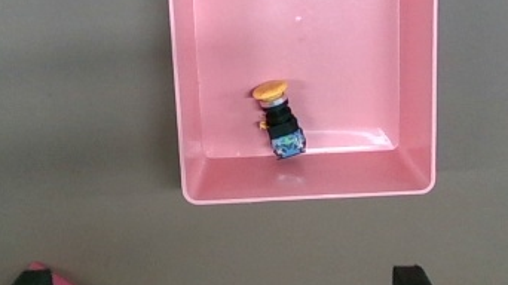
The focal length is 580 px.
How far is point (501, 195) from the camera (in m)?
0.66
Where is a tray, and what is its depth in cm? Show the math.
Position in the image: (174, 5)
Endpoints: (171, 29), (437, 18)
Size in pixels = √((437 − 171)² + (29 − 18)²) = 266 px
Actual size ≈ 24.8 cm
Depth = focal length × actual size ÷ size in pixels = 580 × 24.8 ÷ 266 = 54.1 cm
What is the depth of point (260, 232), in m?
0.67
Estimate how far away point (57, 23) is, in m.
0.62
